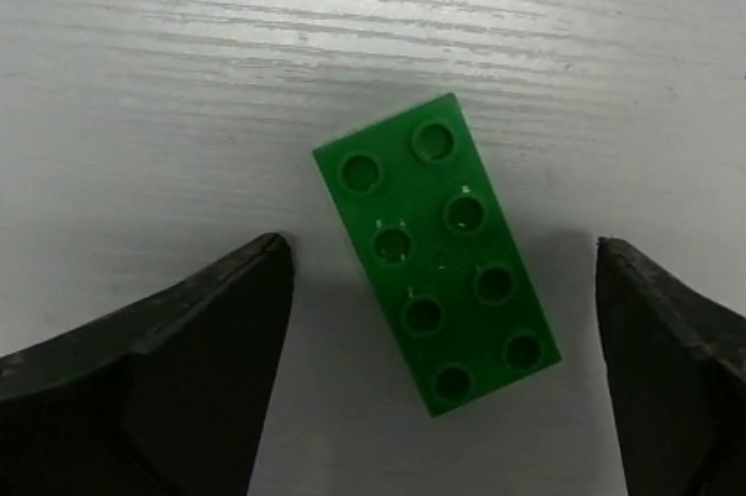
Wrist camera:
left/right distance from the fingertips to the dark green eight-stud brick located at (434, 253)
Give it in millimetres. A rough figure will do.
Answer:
left: 1
